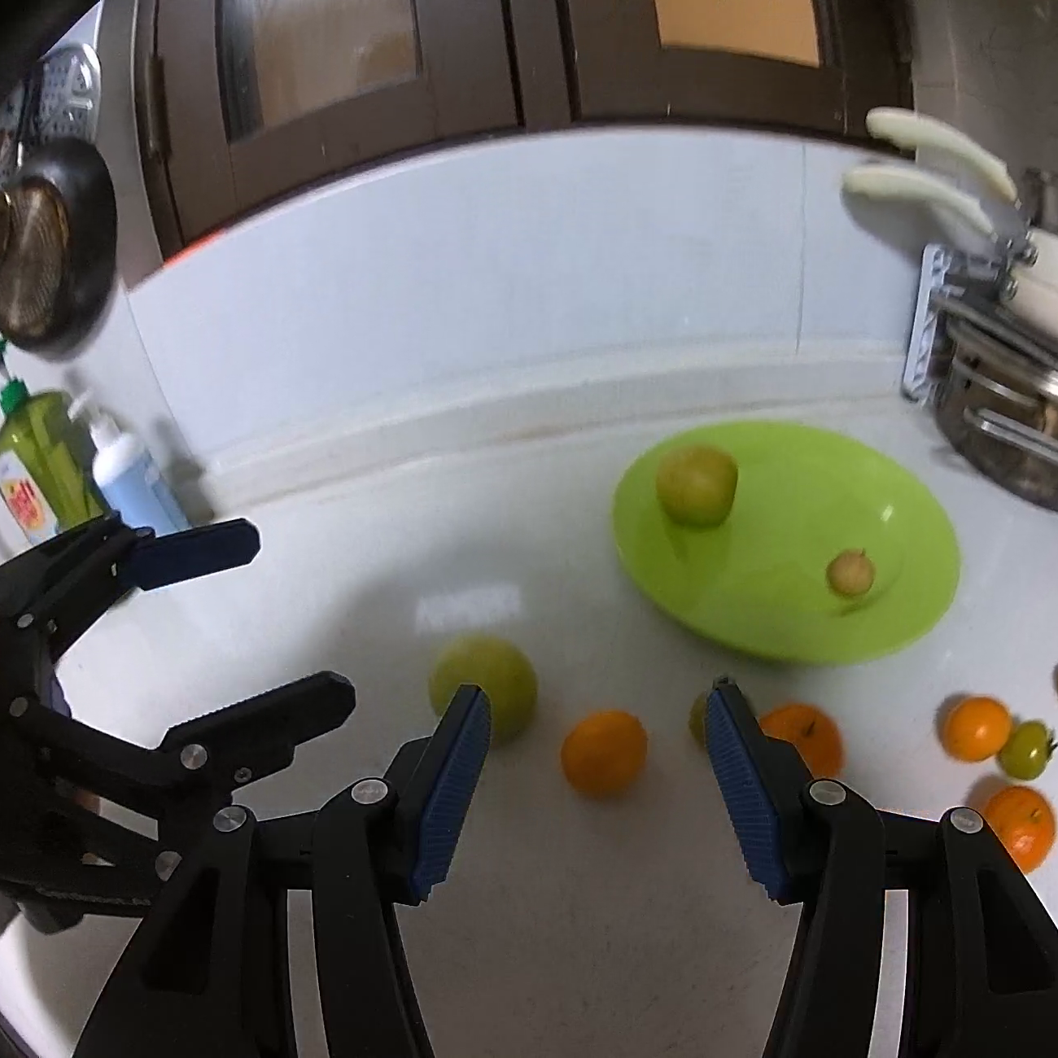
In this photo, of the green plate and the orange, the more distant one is the green plate.
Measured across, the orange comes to 4 cm.
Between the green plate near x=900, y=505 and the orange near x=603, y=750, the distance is 26 cm.
